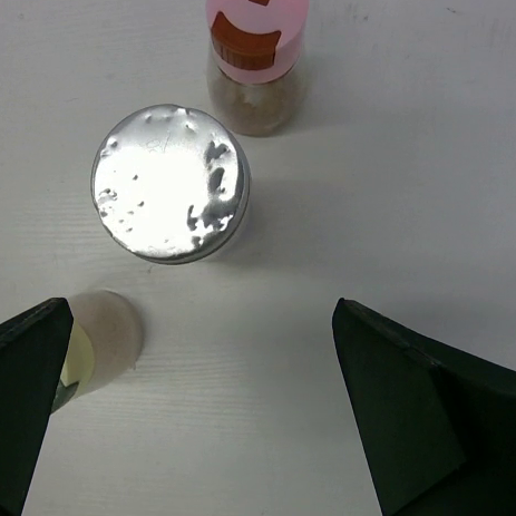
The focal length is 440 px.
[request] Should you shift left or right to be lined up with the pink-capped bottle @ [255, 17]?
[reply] Right.
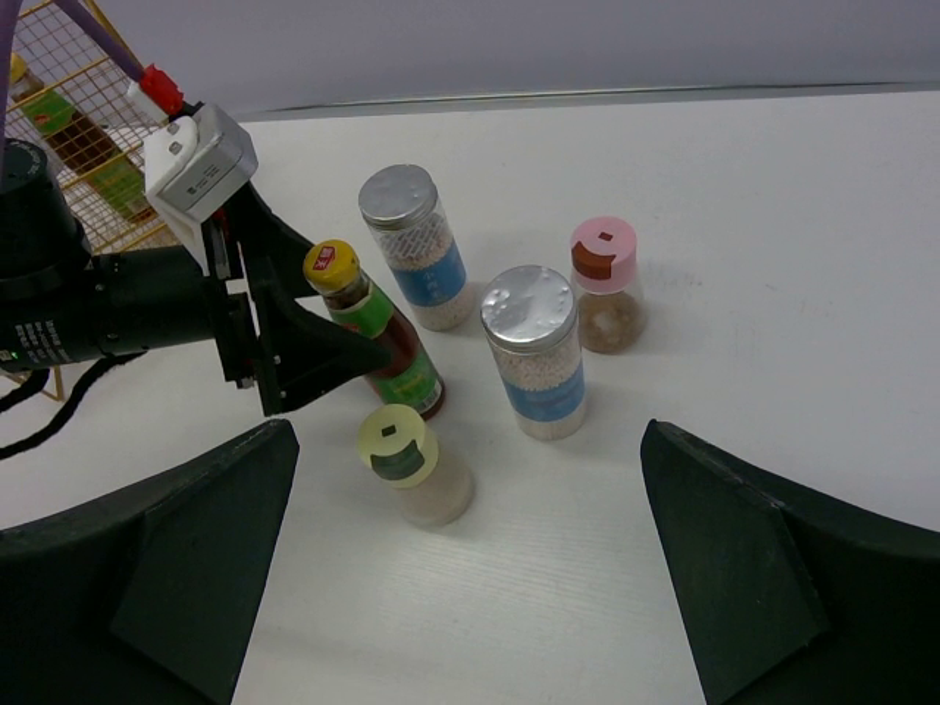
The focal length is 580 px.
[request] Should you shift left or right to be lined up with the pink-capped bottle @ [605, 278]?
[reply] Right.
